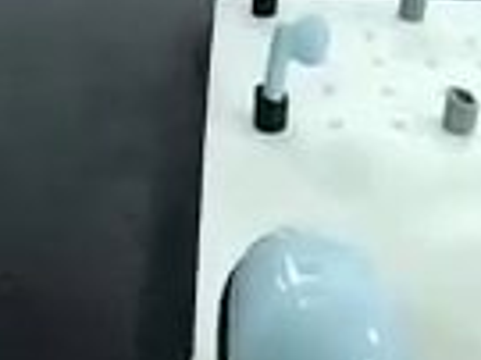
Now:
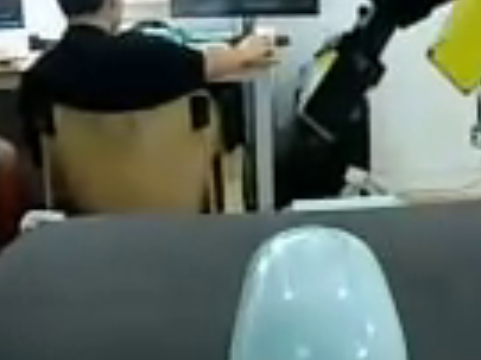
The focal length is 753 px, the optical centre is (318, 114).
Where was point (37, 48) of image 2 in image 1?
out of view
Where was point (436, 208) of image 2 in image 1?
out of view
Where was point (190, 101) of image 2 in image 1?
out of view
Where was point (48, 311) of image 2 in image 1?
out of view
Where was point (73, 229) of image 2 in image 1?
out of view
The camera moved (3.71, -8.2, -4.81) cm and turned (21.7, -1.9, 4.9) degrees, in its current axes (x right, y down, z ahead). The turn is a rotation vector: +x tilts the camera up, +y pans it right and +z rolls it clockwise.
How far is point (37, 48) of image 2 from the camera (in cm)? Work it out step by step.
Same point in image 1: out of view, so can't triangulate
Depth by eye ≈ 244.9 cm
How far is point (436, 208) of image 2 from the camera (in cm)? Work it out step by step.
Same point in image 1: out of view, so can't triangulate
Depth by eye ≈ 71.9 cm
